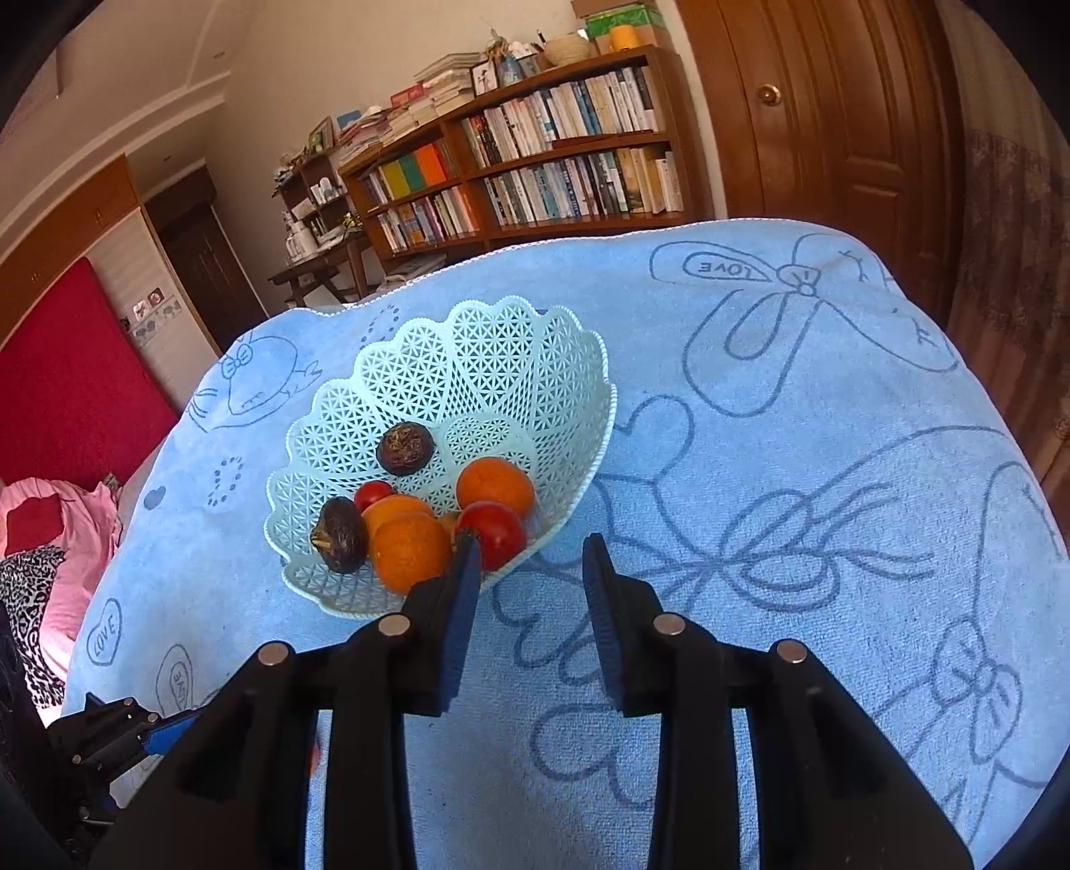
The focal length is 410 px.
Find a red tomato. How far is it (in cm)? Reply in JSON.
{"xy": [495, 524], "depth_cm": 15.0}
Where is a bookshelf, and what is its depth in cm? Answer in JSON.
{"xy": [566, 155], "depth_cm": 108.5}
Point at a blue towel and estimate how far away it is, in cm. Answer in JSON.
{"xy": [811, 472], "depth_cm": 17.7}
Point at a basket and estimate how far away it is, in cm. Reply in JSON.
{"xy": [510, 382], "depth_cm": 27.7}
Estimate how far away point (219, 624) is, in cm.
21.9
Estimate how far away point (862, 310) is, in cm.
23.2
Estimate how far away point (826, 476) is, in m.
0.172
